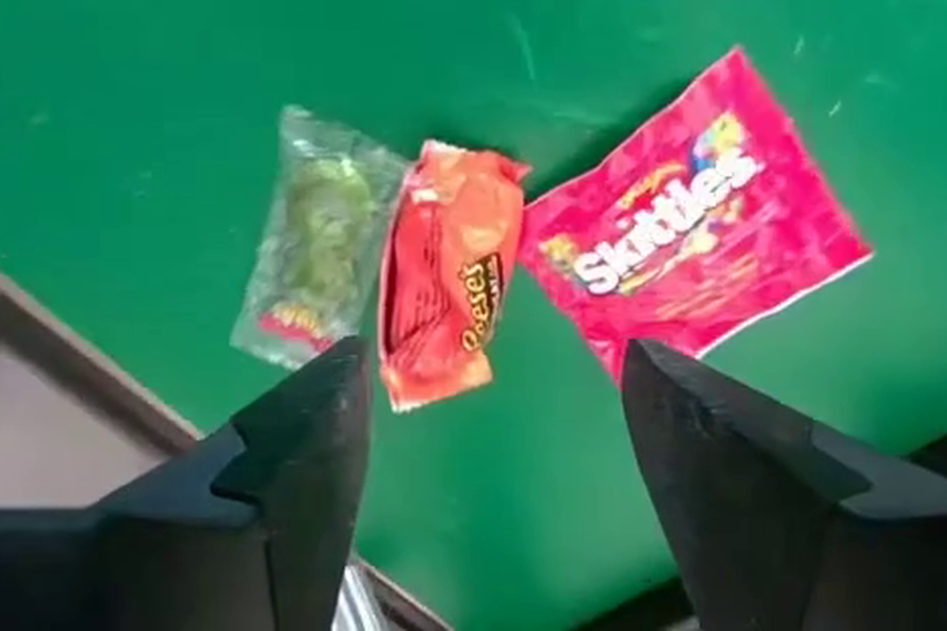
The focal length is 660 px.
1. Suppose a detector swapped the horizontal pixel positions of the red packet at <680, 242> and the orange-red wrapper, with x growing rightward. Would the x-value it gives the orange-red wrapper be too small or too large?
Too large.
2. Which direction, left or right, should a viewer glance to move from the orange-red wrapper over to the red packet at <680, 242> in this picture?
Right.
